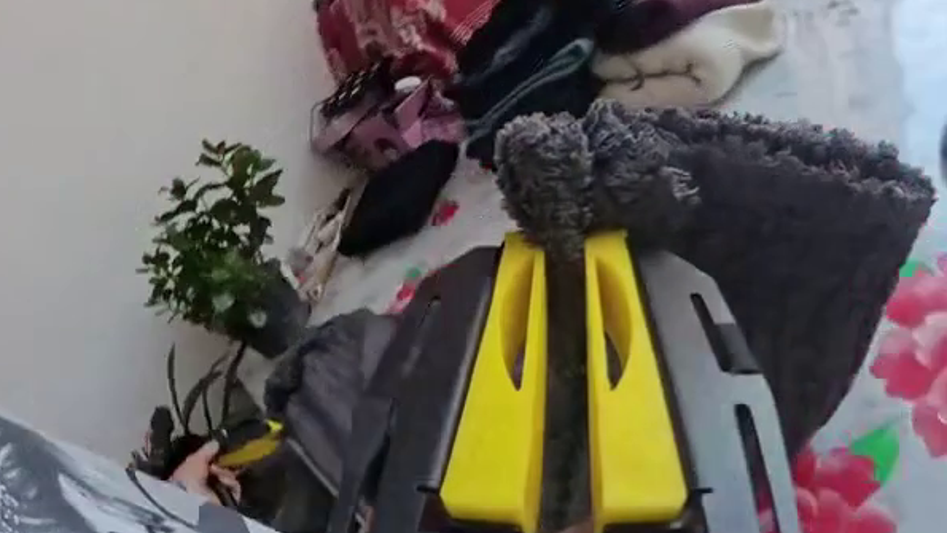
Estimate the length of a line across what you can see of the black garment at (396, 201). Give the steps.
Real size: about 36.7 cm
Edges: (369, 254), (430, 140)
Size in the image = sqrt((430 - 369)^2 + (254 - 140)^2) = 129 px
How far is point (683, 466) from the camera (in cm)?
6.2
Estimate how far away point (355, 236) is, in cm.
116.2
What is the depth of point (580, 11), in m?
0.783
